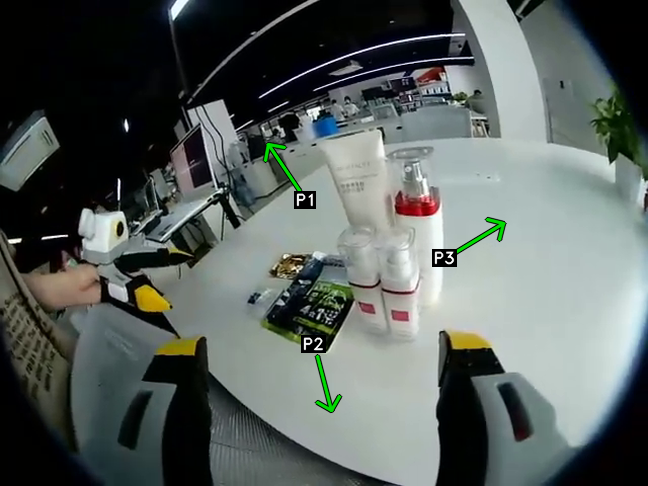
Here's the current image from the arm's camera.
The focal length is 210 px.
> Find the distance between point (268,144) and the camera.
Looks like 337.0 centimetres.
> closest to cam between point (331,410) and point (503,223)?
That's point (331,410).
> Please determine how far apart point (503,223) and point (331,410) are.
About 36.6 centimetres apart.
